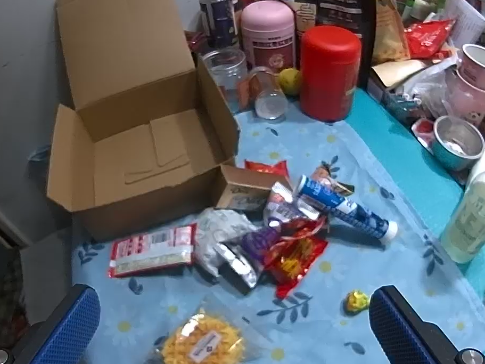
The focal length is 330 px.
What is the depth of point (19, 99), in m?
0.62
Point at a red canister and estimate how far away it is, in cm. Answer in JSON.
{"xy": [328, 48], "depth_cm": 45.8}
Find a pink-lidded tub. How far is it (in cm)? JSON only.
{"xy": [266, 19], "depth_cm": 54.5}
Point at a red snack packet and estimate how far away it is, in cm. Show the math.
Position in the image: (278, 169)
Endpoints: (246, 159), (287, 169)
Apparent size = sqrt((287 - 246)^2 + (169 - 159)^2) = 42 px
Physical size: about 6.3 cm
Distance from the camera = focal length * physical size / apparent size = 330 * 6.3 / 42 = 49.5 cm
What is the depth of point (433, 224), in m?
0.41
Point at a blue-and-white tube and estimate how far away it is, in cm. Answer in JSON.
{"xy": [322, 197], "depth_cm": 38.1}
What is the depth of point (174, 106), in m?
0.60
